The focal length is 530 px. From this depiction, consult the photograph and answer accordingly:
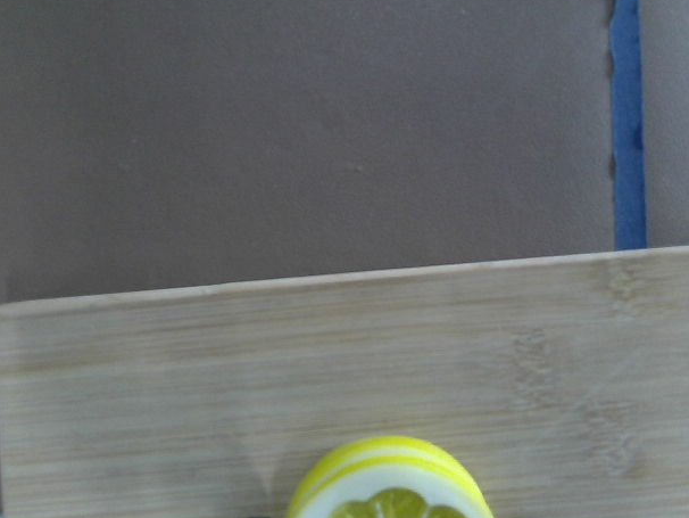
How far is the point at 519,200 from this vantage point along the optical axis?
0.17 meters

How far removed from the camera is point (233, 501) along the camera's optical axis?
15.1 centimetres

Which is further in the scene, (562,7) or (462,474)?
(562,7)

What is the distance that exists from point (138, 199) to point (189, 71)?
45 mm

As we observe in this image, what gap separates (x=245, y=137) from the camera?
17.1 centimetres

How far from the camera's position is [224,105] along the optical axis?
0.17 m

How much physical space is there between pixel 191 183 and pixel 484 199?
96 millimetres

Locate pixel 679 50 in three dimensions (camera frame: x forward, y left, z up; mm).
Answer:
(171, -110, 69)

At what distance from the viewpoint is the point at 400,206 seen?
17.1 cm

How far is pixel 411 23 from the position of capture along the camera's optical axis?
17.2cm

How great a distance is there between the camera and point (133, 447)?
0.15m

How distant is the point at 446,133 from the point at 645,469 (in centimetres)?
11.7

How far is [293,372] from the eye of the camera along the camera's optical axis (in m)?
0.15

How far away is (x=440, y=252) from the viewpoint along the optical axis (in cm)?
17.1

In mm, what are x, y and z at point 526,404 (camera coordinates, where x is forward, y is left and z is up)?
(152, -53, -42)

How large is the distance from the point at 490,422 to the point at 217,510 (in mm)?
82

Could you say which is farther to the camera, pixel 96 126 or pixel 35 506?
pixel 96 126

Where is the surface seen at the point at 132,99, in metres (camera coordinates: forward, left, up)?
(0.172, 0.069, 0.052)

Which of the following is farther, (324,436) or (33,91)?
(33,91)

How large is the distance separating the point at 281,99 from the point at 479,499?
132 millimetres

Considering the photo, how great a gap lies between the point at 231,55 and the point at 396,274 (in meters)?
0.09
